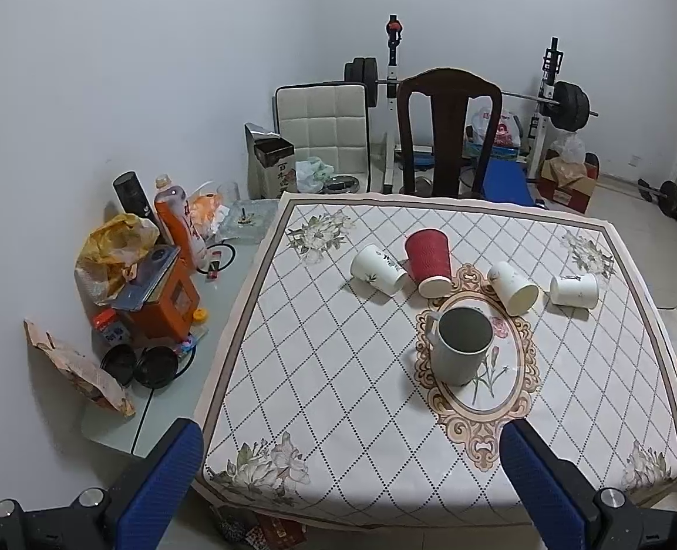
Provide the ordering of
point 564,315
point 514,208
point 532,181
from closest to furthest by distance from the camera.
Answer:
point 564,315 < point 514,208 < point 532,181

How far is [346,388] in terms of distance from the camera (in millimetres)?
533

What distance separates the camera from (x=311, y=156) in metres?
1.579

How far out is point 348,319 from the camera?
2.065ft

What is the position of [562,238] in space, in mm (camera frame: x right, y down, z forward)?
(538, -101, 748)

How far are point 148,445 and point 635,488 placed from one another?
79.7 cm

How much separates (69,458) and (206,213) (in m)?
0.636

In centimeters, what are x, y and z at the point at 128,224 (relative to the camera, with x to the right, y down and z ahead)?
(-39.8, -10.6, 59.6)

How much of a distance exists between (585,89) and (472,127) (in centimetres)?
95.9

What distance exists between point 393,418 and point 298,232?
0.479 meters

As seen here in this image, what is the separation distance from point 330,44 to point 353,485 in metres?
2.372

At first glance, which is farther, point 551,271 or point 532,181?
point 532,181

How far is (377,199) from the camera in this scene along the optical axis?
34.96 inches

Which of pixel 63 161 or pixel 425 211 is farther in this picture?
pixel 425 211

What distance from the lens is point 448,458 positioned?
0.437 m

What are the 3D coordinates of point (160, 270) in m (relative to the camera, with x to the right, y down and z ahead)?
(-0.314, -0.014, 0.578)

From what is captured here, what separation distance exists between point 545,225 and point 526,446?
856 mm

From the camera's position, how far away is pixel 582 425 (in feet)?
1.428

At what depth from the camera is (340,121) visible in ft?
4.850

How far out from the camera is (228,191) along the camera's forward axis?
2.945 ft

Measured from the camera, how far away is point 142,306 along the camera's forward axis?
21.07 inches

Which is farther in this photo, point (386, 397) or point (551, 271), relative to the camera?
point (551, 271)

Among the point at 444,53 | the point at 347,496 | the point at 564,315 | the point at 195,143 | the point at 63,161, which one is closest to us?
the point at 347,496
